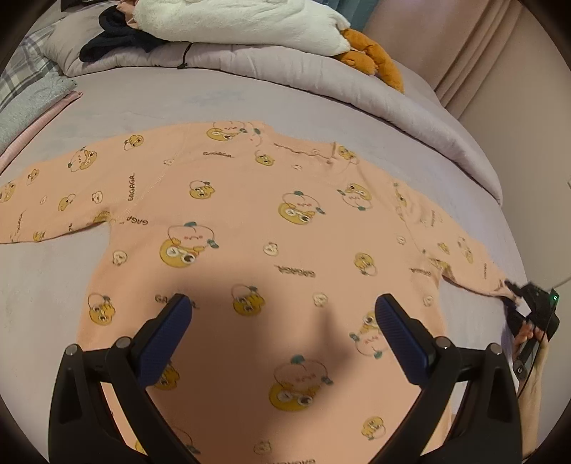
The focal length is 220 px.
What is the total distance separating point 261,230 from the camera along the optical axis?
0.174 m

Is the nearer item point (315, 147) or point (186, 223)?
point (186, 223)

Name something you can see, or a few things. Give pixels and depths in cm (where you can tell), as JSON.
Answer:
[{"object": "lilac bed", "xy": [143, 104], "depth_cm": 23.2}, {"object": "small peach long-sleeved shirt", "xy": [250, 222], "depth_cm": 17.6}, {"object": "white plush", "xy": [232, 22]}, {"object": "rolled lilac duvet", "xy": [357, 82], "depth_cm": 34.7}]

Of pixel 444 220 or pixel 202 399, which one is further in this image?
pixel 444 220

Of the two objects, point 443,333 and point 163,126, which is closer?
point 443,333

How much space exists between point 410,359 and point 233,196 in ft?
0.565

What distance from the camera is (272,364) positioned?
0.413 ft

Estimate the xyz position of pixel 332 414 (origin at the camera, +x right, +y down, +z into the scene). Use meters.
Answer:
(0.033, 0.128, 0.113)

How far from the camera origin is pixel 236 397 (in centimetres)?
10.7

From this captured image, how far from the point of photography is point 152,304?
0.122 m

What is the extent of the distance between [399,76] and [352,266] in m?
0.625

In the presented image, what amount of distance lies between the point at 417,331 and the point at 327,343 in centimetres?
8.6

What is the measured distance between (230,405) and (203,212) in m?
0.144

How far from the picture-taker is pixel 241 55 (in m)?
0.314

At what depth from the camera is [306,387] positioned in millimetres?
122

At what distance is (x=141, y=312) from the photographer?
11.7 cm

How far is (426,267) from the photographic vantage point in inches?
8.15

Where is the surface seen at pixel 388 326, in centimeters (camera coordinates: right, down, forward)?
(5.0, 4.4, 9.0)
